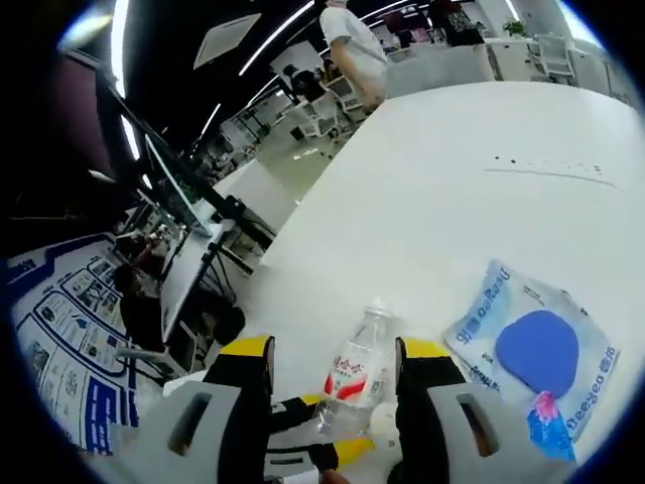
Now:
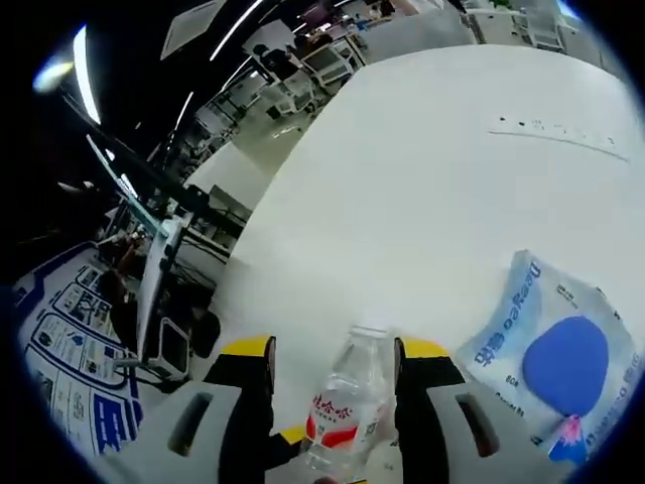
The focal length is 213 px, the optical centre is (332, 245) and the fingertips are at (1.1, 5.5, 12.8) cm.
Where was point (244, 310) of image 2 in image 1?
[267, 306]
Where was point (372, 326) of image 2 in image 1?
[381, 308]
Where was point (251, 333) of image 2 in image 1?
[274, 324]
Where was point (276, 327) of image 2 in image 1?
[294, 320]
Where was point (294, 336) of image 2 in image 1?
[309, 327]
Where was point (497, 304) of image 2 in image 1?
[473, 299]
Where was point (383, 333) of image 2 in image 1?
[390, 314]
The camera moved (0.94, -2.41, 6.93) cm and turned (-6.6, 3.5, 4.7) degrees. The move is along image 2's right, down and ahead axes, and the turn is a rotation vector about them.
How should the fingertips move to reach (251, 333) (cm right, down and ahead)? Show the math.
Match in image 1: (274, 324)
Lens distortion: too large to triangulate
Depth by eye ≈ 28.0 cm
Right of the camera ≈ -12.1 cm
Down from the camera ≈ 13.1 cm
From the fingertips = (right, down, depth) - fingertips = (-12.1, 13.1, 28.0) - (1.1, 5.5, 12.8) = (-13.2, 7.6, 15.2) cm
If I closed now, would that point be between the fingertips? no
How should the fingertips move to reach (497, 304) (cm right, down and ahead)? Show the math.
Match in image 1: (473, 299)
Lens distortion: too large to triangulate
Depth by eye ≈ 13.4 cm
Right of the camera ≈ 13.8 cm
Down from the camera ≈ 4.9 cm
From the fingertips = (right, down, depth) - fingertips = (13.8, 4.9, 13.4) - (1.1, 5.5, 12.8) = (12.7, -0.6, 0.6) cm
If I closed now, would that point be between the fingertips? no
